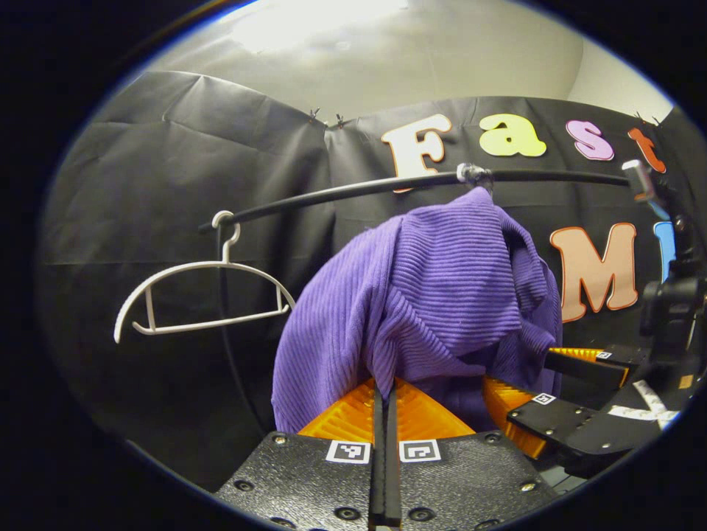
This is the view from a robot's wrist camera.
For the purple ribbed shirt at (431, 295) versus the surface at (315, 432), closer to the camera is the surface at (315, 432).
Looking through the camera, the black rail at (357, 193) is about 26.3 cm away.
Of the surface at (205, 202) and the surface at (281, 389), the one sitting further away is the surface at (205, 202).
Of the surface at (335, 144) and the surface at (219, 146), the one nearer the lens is the surface at (219, 146).
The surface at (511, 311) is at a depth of 10.7 cm.
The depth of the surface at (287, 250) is 62.1 cm.
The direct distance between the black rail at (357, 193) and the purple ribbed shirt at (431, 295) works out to 18.8 cm.
